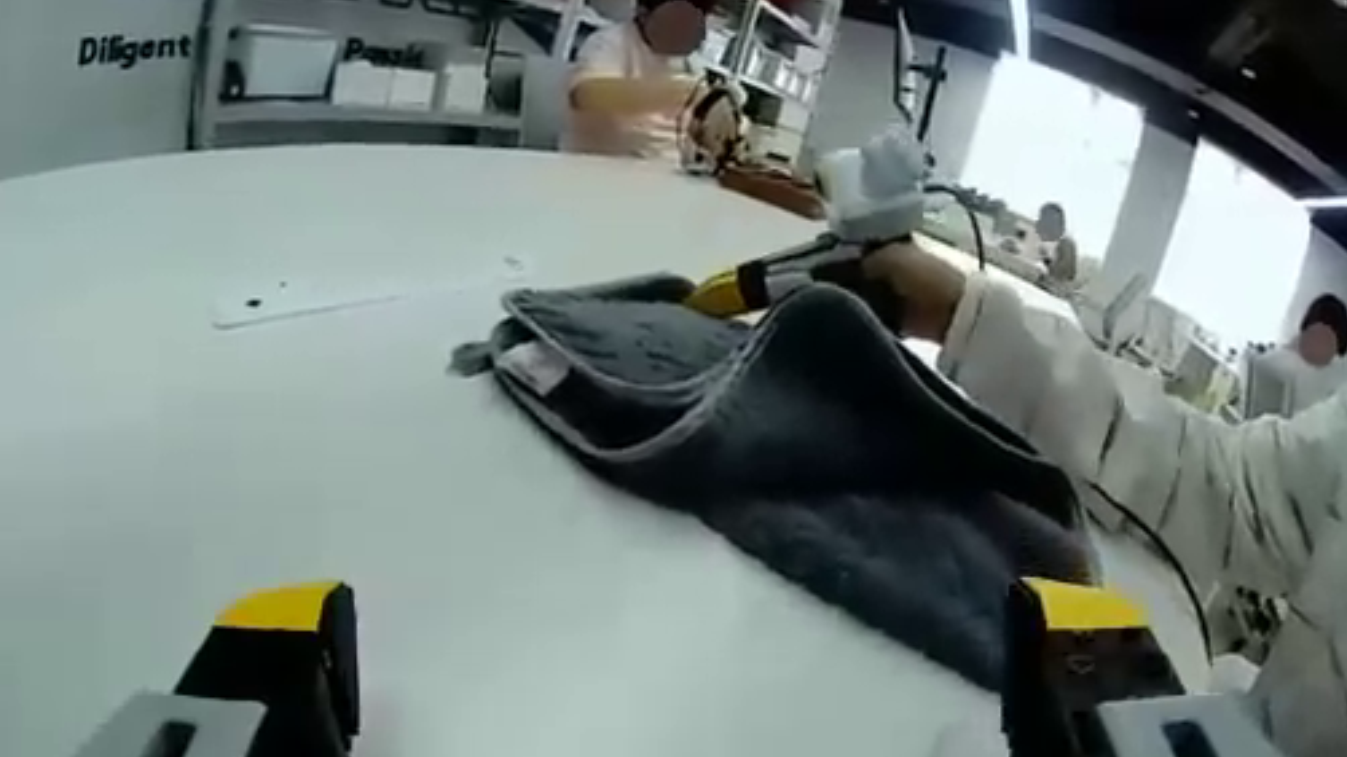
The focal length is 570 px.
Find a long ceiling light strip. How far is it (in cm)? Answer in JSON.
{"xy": [1020, 30], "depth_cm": 381.5}
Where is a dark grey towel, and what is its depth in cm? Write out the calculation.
Position in the image: (800, 433)
Edges: (732, 539), (863, 305)
Apparent span = √((863 - 732)² + (539 - 305)²) = 268 px
Real span ≈ 11.6 cm
Distance from the camera = focal length × real span / apparent span = 570 × 11.6 / 268 = 24.7 cm
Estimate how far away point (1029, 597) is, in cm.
8.9
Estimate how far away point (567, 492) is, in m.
0.23
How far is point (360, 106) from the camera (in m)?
1.82
